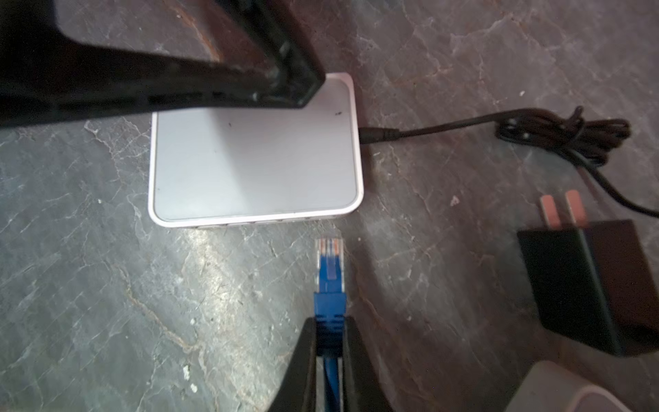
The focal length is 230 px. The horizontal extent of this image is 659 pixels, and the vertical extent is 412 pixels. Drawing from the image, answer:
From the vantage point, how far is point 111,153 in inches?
5.41

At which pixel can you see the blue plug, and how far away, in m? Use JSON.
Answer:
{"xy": [330, 263], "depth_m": 0.096}

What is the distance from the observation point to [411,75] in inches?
5.74

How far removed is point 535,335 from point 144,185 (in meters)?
0.230

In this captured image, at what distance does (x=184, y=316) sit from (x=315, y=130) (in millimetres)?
115

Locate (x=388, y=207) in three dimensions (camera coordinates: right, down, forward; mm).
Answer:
(36, 4, 133)

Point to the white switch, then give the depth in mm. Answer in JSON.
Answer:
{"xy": [255, 157], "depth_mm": 115}

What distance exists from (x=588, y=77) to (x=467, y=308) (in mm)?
157

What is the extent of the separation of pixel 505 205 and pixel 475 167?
26mm

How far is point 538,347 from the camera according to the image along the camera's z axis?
0.401ft

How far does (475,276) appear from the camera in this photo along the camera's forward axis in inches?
5.02

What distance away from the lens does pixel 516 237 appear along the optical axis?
131mm

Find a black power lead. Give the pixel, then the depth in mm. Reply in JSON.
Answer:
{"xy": [410, 134], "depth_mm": 134}

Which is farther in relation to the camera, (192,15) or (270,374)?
(192,15)

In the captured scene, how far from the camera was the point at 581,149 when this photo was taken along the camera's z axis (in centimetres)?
12.8

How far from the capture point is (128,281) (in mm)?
126

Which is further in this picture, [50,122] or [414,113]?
[414,113]

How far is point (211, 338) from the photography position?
0.401 feet

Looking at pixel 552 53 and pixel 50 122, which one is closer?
pixel 50 122

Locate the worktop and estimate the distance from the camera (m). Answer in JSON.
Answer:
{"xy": [106, 285], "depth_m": 0.126}

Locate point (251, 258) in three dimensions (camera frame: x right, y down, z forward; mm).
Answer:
(-41, 30, 129)
